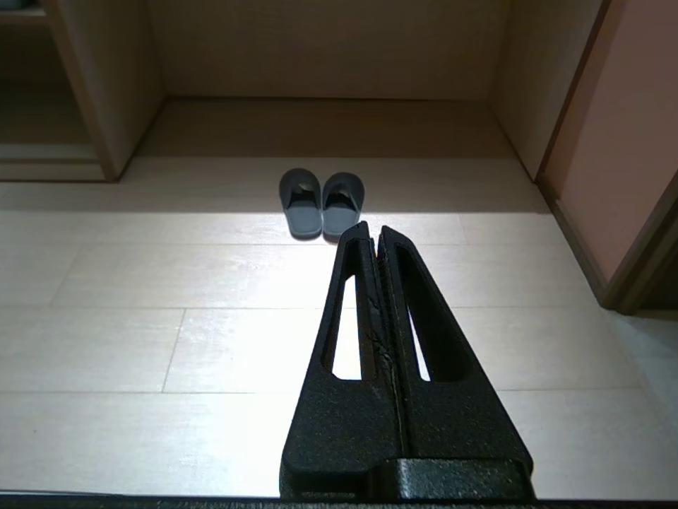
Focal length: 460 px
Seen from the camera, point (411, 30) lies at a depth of 59.5 in.
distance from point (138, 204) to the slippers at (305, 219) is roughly 17.7 in
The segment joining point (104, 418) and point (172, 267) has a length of 14.5 in.
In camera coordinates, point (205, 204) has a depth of 47.6 in.
